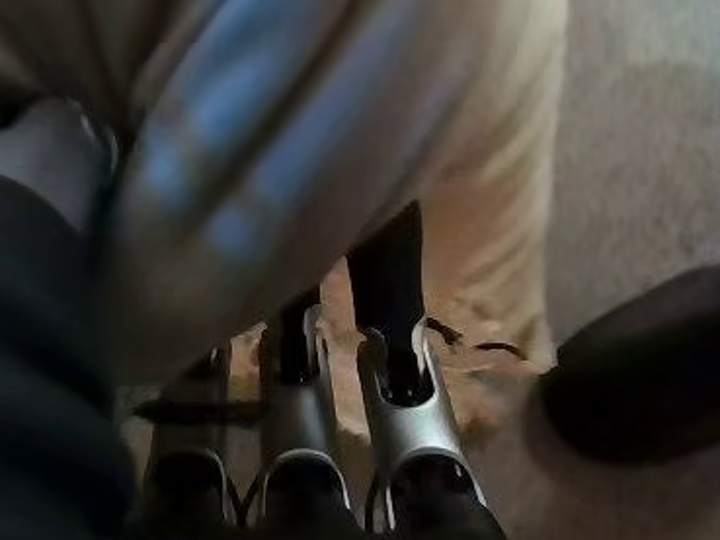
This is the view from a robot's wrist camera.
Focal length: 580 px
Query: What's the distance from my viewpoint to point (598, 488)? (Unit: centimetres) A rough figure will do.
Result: about 30 centimetres
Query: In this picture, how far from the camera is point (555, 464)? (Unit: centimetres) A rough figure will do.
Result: about 30 centimetres
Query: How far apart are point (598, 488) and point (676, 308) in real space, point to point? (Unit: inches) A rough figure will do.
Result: about 3 inches
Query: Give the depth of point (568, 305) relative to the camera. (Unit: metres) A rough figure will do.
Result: about 0.29 metres
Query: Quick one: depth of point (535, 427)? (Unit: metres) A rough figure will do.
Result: about 0.30 metres
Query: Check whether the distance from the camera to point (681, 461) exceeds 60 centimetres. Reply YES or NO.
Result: NO
